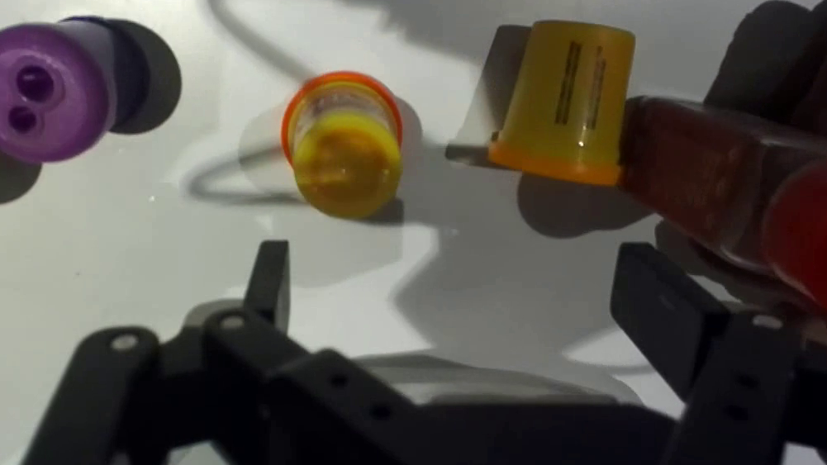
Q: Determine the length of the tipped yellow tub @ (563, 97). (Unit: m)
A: 0.057 metres.
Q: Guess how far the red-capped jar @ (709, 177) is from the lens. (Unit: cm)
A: 20.9 centimetres.
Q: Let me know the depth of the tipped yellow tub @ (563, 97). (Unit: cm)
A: 21.9 centimetres.
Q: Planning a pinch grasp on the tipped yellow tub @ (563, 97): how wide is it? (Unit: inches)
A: 1.6 inches.
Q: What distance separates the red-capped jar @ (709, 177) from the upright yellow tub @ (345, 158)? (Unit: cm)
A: 12.5 centimetres.
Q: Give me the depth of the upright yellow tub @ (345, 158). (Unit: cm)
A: 20.2 centimetres.
